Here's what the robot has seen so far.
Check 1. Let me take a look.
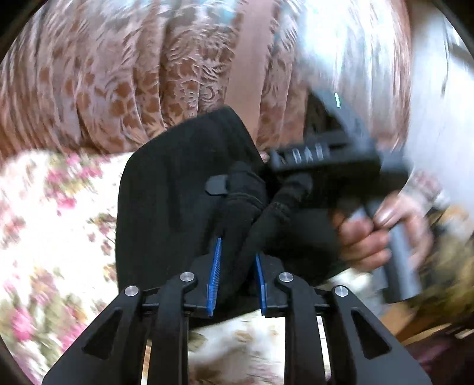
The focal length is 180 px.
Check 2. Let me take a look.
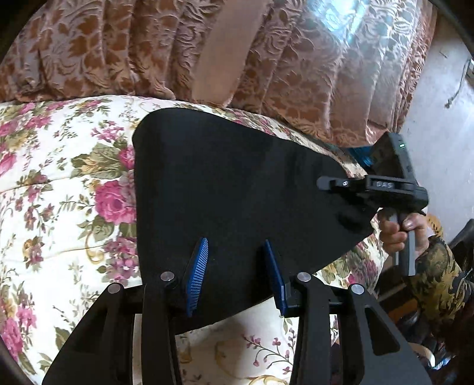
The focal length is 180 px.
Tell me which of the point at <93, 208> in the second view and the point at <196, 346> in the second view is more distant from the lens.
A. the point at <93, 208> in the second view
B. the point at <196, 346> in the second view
A. the point at <93, 208> in the second view
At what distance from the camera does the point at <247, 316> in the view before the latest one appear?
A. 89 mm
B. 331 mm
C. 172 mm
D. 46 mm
C. 172 mm
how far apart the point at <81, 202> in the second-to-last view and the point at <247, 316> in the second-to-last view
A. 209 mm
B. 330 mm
B. 330 mm
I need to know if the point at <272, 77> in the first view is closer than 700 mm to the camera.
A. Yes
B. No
A. Yes
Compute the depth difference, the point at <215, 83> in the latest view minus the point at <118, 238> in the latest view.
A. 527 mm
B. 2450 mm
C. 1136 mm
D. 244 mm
D. 244 mm
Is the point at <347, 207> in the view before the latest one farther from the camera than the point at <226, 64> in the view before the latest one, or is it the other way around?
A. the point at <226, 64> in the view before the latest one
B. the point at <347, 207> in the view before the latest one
A. the point at <226, 64> in the view before the latest one
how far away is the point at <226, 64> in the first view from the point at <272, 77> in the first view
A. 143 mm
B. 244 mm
A. 143 mm
